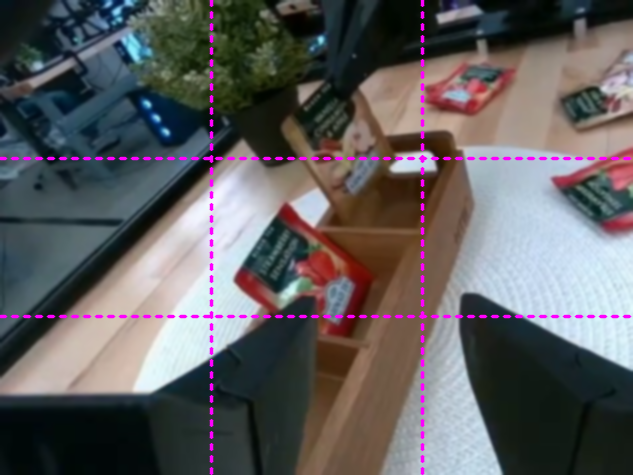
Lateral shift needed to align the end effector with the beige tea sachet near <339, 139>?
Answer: left 1.9 cm
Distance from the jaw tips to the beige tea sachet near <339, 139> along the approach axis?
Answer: 17.0 cm
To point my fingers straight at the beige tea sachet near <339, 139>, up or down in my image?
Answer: up
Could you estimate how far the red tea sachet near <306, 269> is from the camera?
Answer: 24.8 cm
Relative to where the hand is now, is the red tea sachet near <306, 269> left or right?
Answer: left
